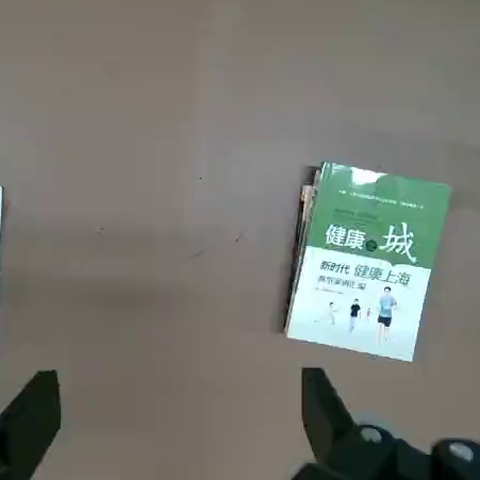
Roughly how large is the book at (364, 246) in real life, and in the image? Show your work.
Physical span ≈ 23.9 cm
Endpoints: (346, 348), (379, 172)
Apparent span = √((379 - 346)² + (348 - 172)²) = 179 px
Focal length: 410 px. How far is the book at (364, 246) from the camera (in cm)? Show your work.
Depth = focal length × physical span / apparent span = 410 × 23.9 / 179 = 54.7 cm
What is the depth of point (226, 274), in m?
0.586
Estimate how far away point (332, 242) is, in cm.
54.3
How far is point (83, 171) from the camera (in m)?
0.574
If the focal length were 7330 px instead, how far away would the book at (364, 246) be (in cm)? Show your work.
Depth = focal length × physical span / apparent span = 7330 × 23.9 / 179 = 978.7 cm
